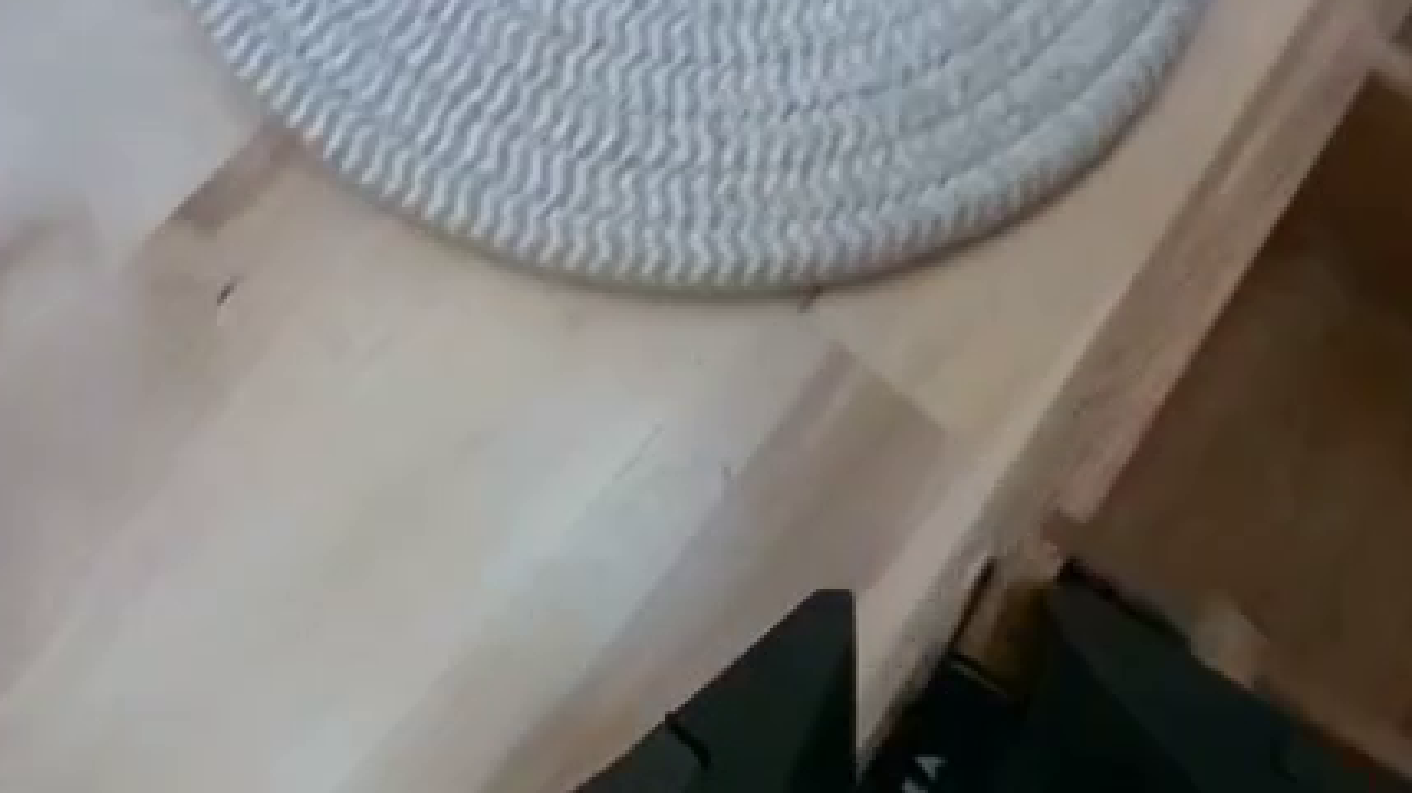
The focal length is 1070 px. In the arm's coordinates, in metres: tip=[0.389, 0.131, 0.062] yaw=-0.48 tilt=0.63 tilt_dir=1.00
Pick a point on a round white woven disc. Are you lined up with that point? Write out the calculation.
Round white woven disc: at (692, 67)
Where the gripper would land if lowered vertically: (954, 639)
Gap right in the picture: about -0.034 m
Gap up in the picture: about 0.100 m
Picture right, in the arm's axes = (cos(yaw), sin(yaw)) = (cos(-0.48), sin(-0.48)) = (0.887, -0.462)
Picture up, in the arm's axes = (-sin(yaw), cos(yaw)) = (0.462, 0.887)
Move = gap right * picture right + gap up * picture up = -0.034 * (0.887, -0.462) + 0.100 * (0.462, 0.887) = (0.016, 0.104) m
New position = tip + move = (0.389, 0.131) + (0.016, 0.104) = (0.405, 0.235) m
Length of the move = sqrt(0.016^2 + 0.104^2) = 0.105 m
Lined up (within 0.02 m)? 0.105 >= 0.02, so no
